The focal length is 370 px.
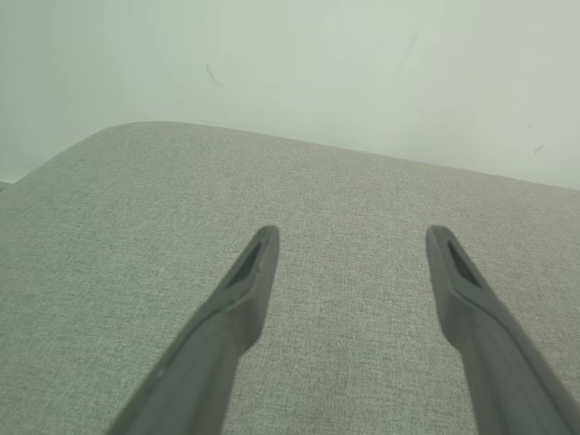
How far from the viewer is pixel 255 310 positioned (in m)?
0.086

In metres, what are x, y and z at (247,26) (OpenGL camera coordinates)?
(-0.064, 0.286, -0.550)

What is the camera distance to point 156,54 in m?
0.599

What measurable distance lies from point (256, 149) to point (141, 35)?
323mm

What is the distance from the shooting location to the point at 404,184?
378 millimetres

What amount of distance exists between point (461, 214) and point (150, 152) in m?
0.321

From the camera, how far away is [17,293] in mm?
253

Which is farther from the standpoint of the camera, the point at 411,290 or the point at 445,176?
the point at 445,176

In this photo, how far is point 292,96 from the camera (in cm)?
59.4

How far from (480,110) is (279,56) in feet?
1.089

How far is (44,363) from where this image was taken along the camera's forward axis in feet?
0.710

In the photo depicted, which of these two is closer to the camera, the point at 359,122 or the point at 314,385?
the point at 314,385

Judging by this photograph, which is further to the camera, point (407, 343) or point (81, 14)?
point (81, 14)

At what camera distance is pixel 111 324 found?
234mm

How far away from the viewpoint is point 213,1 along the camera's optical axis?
54.0cm

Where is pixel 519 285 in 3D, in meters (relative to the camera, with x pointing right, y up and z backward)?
(0.175, -0.053, -0.262)

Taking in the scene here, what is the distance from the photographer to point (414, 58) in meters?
0.526

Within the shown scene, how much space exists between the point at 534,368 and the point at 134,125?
0.501 m

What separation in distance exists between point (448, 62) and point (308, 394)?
513 millimetres

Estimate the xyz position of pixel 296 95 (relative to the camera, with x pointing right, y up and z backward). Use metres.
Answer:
(0.009, 0.197, -0.592)

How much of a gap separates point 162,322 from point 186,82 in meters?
0.482

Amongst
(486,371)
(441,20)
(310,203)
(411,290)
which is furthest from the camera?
(441,20)

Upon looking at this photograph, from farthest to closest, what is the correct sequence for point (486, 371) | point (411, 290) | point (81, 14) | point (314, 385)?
point (81, 14)
point (411, 290)
point (314, 385)
point (486, 371)
